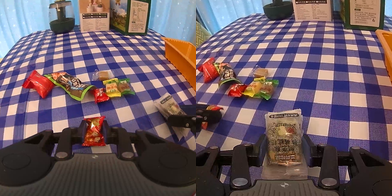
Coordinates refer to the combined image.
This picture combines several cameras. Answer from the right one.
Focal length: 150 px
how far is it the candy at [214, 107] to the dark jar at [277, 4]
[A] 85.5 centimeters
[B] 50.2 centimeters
[B] 50.2 centimeters
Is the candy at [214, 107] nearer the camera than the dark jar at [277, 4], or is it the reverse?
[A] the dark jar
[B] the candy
[B] the candy
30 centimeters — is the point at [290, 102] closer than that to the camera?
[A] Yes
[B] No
[A] Yes
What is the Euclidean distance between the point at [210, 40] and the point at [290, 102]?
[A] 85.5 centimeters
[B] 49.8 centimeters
[B] 49.8 centimeters
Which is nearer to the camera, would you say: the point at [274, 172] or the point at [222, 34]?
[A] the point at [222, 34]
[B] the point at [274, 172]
[B] the point at [274, 172]
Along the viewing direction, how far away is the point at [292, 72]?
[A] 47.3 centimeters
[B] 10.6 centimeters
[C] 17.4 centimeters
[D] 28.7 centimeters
[D] 28.7 centimeters
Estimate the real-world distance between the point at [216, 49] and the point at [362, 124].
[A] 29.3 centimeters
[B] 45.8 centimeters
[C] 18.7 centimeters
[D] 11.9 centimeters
[B] 45.8 centimeters
